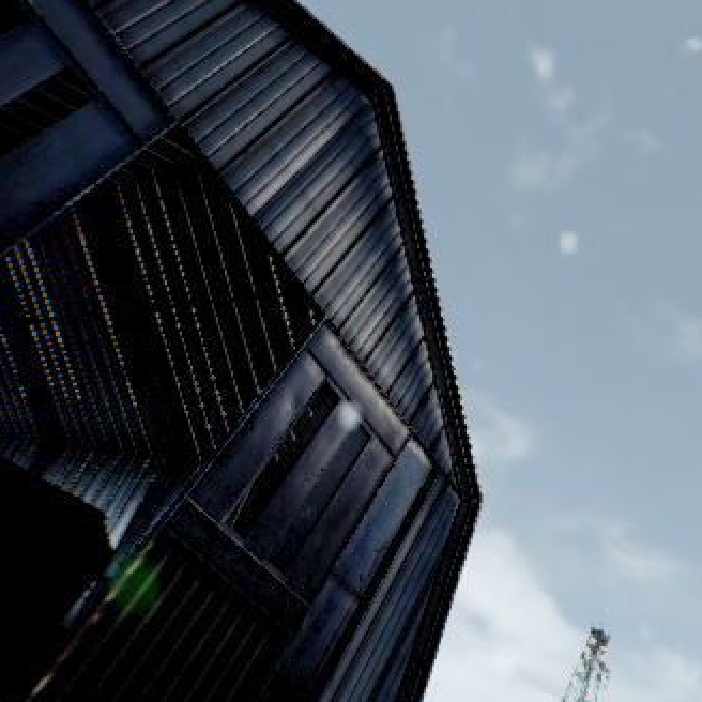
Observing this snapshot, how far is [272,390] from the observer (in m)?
16.7

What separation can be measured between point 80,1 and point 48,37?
3.47 feet

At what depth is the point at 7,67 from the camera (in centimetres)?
1305

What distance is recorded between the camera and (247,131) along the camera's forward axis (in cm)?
1655

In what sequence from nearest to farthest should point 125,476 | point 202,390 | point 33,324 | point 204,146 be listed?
point 204,146 → point 202,390 → point 125,476 → point 33,324

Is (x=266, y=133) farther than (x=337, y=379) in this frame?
No

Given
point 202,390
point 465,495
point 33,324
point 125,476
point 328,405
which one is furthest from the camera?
point 33,324

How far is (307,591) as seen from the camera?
17373 mm

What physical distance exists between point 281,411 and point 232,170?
5732 mm

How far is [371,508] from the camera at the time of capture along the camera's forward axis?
1908 centimetres

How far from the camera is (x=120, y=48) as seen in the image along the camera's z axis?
14.4 meters

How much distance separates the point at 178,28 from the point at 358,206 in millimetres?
6066

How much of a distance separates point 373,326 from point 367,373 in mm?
1379

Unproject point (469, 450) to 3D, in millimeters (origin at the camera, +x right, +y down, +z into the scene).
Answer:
(3857, 3153, 21627)

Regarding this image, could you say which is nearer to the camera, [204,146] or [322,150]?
[204,146]

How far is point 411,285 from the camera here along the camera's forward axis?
20.4 metres

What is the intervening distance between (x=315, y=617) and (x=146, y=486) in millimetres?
19722

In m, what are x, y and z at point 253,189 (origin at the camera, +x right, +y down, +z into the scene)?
(-2.18, -3.83, 16.65)

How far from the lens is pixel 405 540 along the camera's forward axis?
65.7 ft

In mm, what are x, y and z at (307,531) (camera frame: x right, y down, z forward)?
(-941, 4421, 17577)

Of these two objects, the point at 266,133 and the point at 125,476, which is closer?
the point at 266,133

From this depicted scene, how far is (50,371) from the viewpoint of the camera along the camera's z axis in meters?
42.0

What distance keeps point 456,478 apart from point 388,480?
10.0ft
